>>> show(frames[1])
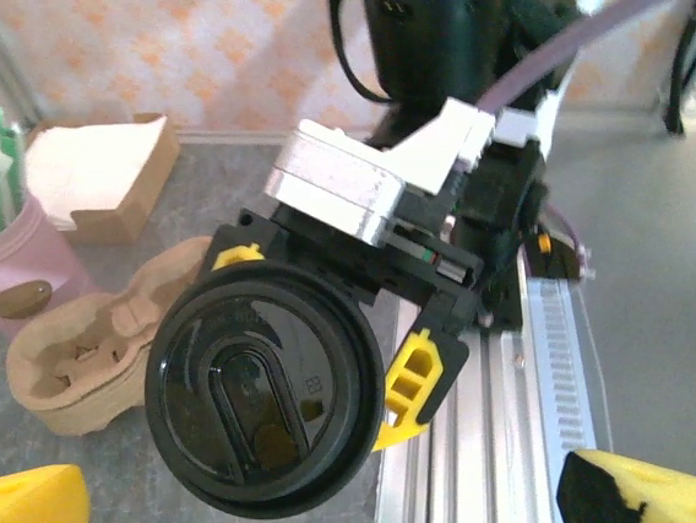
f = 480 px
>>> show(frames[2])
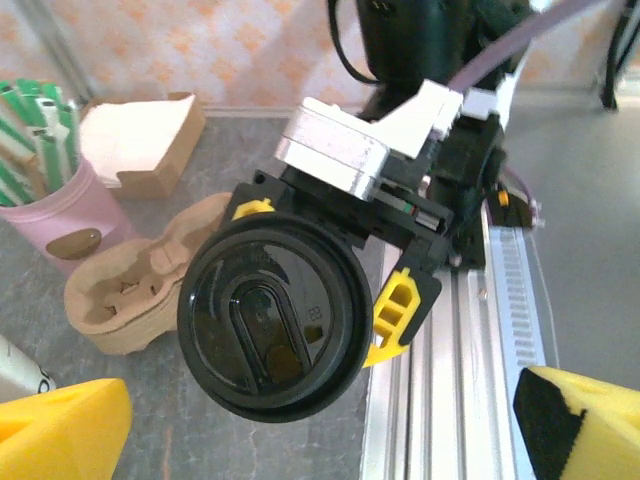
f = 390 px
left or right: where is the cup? left
